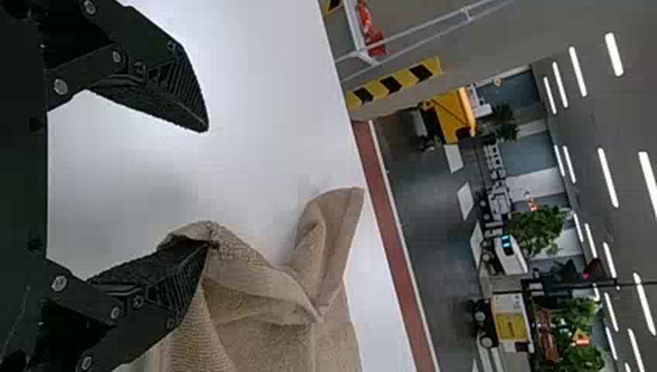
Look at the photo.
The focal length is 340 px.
As seen in the photo, which lies farther from the camera: the spot at pixel column 378, row 203 or the spot at pixel column 496, row 242? Answer: From the camera's viewpoint, the farther of the spot at pixel column 378, row 203 and the spot at pixel column 496, row 242 is the spot at pixel column 496, row 242.
distance from camera to the spot at pixel column 636, row 132? Roughly is fine. Answer: The spot at pixel column 636, row 132 sits 4.9 meters from the camera.
please estimate depth for the spot at pixel column 330, row 295
Roughly is fine. Answer: From where the picture was taken, the spot at pixel column 330, row 295 is about 0.4 meters away.
The spot at pixel column 591, row 306 or the spot at pixel column 324, row 19, farther from camera? Answer: When the spot at pixel column 591, row 306 and the spot at pixel column 324, row 19 are compared by camera distance, the farther is the spot at pixel column 591, row 306.
What's the camera's distance to the spot at pixel column 580, row 120? Roughly is fine. Answer: The range from the camera to the spot at pixel column 580, row 120 is 7.7 meters.
How far is the spot at pixel column 378, row 203 to the spot at pixel column 330, row 295? Roughly is fine. Answer: Taking depth into account, the spot at pixel column 378, row 203 and the spot at pixel column 330, row 295 are 2.5 meters apart.
The spot at pixel column 324, row 19 to the spot at pixel column 496, row 242, how far? Roughly is fine. Answer: Between the spot at pixel column 324, row 19 and the spot at pixel column 496, row 242, the distance is 6.3 meters.
